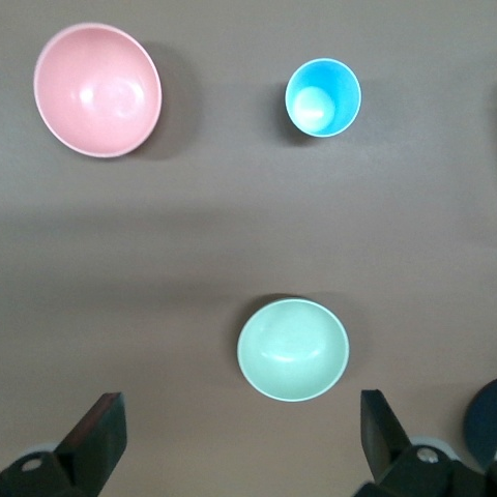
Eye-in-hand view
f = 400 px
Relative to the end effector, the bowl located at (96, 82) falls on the left.
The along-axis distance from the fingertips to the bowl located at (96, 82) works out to 32.7 centimetres.
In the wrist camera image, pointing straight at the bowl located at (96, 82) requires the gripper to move up.
